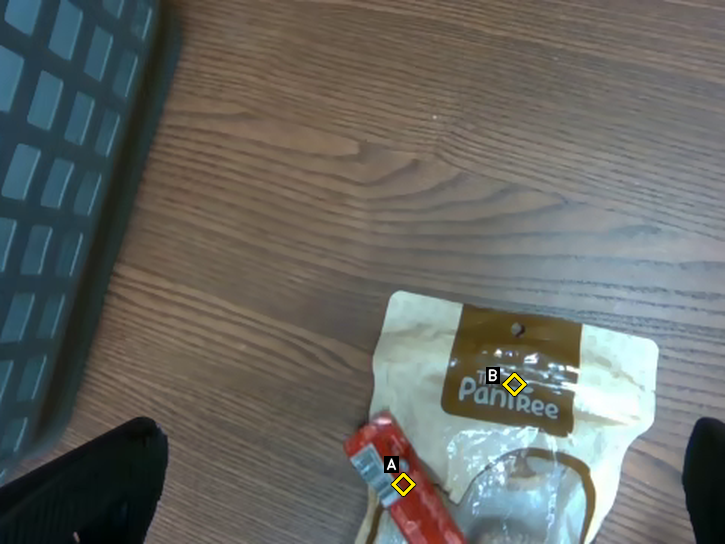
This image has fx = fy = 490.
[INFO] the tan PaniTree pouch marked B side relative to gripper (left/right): Right.
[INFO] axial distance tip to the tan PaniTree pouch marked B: 15 cm.
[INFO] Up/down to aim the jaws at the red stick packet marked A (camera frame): Down.
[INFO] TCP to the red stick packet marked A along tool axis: 12 cm.
